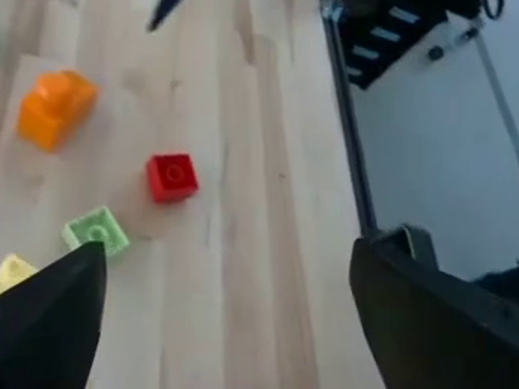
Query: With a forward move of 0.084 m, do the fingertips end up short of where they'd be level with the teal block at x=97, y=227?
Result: yes
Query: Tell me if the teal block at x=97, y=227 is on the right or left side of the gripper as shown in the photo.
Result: left
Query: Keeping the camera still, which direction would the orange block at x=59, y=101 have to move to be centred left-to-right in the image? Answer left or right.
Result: right
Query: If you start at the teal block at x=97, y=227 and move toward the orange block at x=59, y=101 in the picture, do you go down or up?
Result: up
